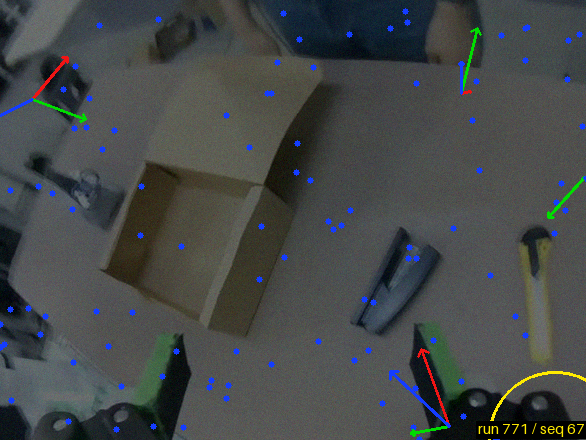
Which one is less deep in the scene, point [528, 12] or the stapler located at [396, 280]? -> stapler located at [396, 280]
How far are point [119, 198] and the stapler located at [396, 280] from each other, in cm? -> 54.4
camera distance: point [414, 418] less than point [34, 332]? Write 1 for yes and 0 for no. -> 1
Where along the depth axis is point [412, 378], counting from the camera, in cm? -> 42.6
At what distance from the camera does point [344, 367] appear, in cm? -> 46.5
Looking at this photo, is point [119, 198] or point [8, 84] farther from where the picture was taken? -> point [8, 84]
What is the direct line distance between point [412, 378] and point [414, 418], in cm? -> 4.4
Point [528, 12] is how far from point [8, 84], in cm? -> 480.2
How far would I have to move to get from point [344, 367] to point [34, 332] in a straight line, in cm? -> 229.8
